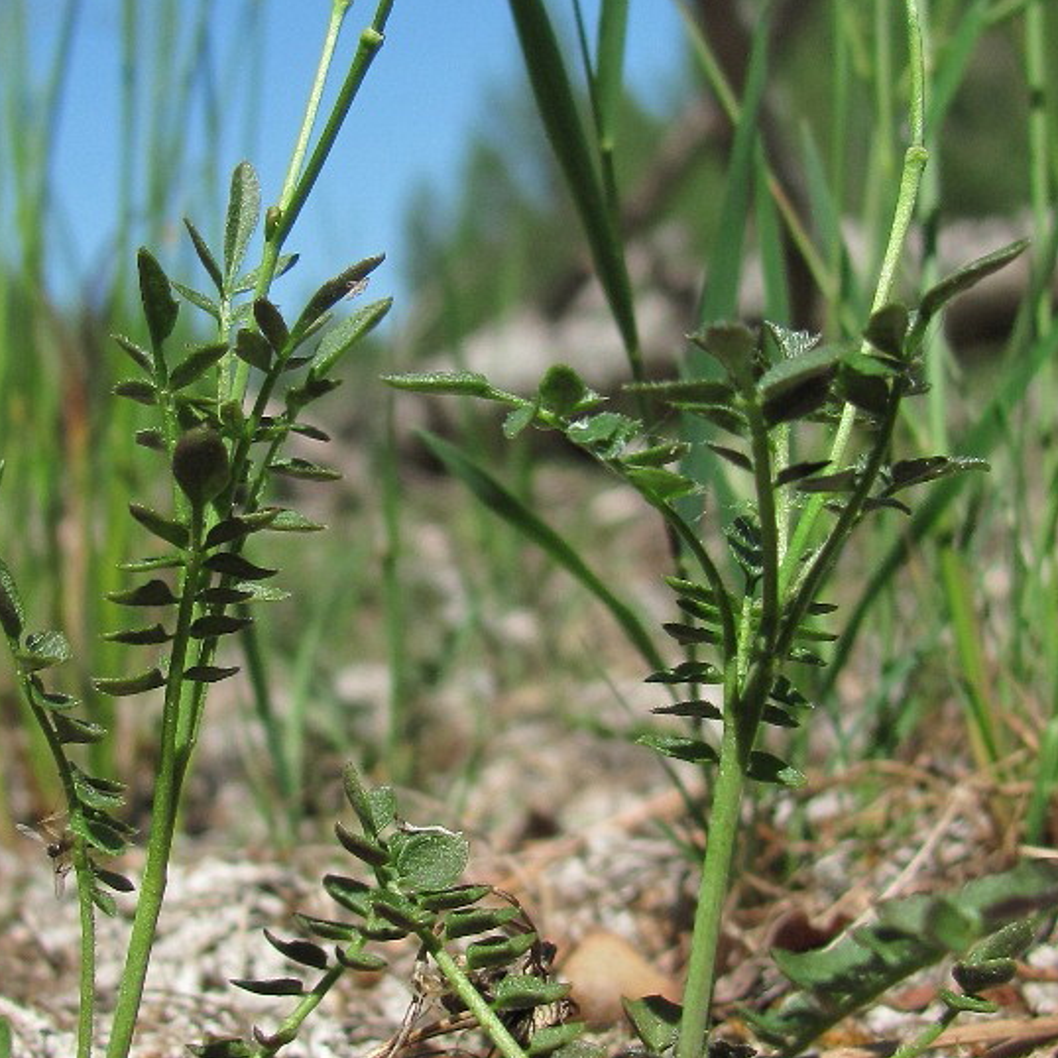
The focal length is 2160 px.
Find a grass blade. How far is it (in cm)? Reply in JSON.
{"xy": [559, 107], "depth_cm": 22.4}
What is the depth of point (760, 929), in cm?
25.1
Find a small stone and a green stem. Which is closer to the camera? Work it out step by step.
Small stone: at (612, 976), depth ~ 24.4 cm
Green stem: at (150, 866), depth ~ 18.9 cm
Compare the depths: 18.9 < 24.4
Closer to the camera: green stem
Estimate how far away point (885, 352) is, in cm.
17.0
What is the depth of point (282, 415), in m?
0.184
